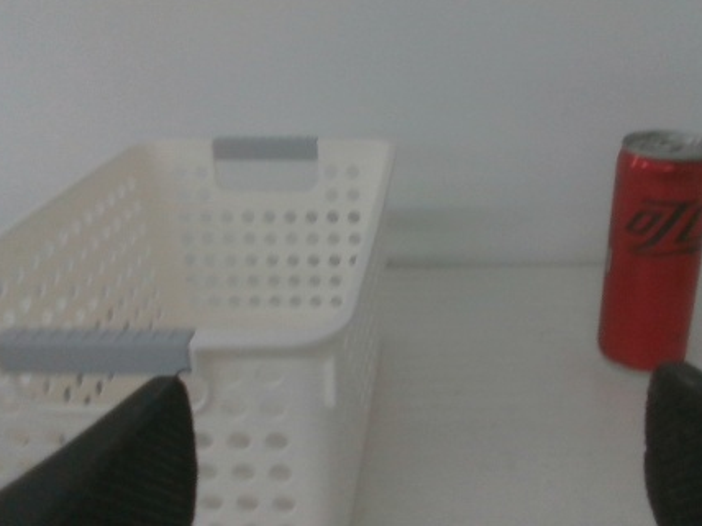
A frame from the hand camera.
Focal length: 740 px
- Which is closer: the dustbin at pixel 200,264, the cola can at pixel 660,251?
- the cola can
